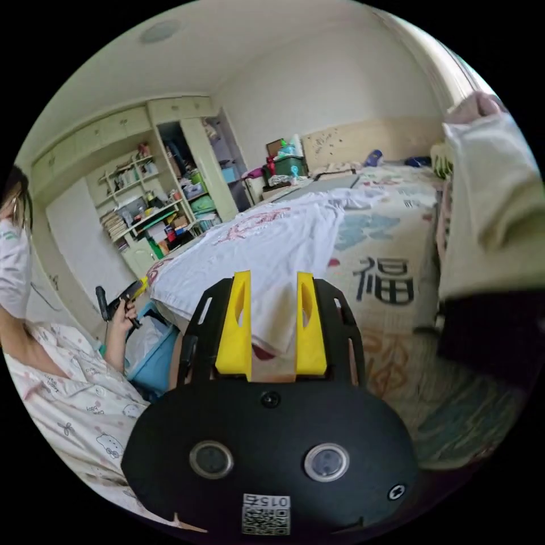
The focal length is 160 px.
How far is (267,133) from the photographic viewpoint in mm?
2791

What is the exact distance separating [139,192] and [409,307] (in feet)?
15.050

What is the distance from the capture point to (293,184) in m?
2.466

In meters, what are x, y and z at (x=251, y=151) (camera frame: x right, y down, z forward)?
(-0.513, -3.098, 3.255)

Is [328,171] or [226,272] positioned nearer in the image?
[226,272]

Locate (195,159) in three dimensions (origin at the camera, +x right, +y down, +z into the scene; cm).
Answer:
(-177.9, -269.3, 286.3)

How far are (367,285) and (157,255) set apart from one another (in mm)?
3724

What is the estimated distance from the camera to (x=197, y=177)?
10.201ft

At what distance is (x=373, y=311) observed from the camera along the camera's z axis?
21.2 centimetres

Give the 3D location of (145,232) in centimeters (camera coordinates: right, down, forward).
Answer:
(-270.3, -93.4, 269.5)

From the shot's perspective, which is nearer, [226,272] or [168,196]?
[226,272]

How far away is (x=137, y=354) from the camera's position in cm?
77.6

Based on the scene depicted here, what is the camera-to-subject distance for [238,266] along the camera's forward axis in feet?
1.510

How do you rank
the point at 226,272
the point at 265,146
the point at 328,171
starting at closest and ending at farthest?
the point at 226,272 < the point at 328,171 < the point at 265,146

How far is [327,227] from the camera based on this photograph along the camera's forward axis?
1.603ft

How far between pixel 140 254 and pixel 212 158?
2.806 meters

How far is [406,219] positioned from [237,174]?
458.8 cm

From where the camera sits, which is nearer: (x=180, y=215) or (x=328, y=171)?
(x=328, y=171)

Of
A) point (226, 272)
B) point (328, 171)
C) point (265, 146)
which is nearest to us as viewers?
point (226, 272)

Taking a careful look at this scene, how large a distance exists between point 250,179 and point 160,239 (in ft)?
7.932

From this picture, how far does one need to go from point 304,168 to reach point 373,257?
11.149 feet

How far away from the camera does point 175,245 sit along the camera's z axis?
10.867ft

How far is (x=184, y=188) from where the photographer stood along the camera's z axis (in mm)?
2952
